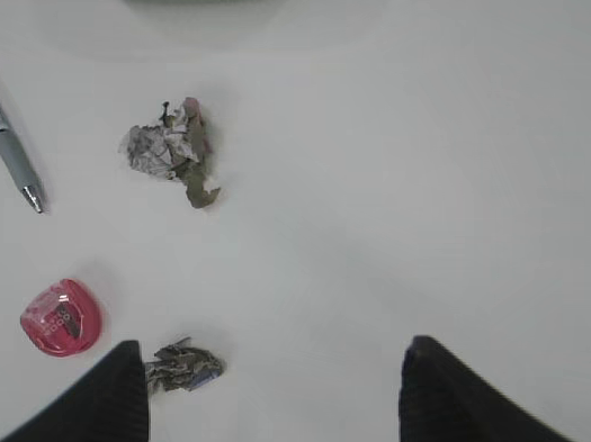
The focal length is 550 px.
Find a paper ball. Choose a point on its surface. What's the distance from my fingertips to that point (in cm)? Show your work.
Where the fingertips would meet: pixel (270, 354), depth ~ 12.1 cm
Paper ball: pixel (184, 363), depth ~ 30.3 cm
Ahead = object depth - fingertip depth = 30.3 - 12.1 = 18.2 cm
Right of the fingertips ~ -4.9 cm
Down from the fingertips ~ 4.3 cm
Distance = sqrt(ahead**2 + right**2 + down**2) = sqrt(18.2**2 + (-4.9)**2 + 4.3**2) = 19.3 cm
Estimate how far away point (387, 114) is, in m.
0.319
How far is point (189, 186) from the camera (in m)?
0.320
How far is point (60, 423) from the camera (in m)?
0.083
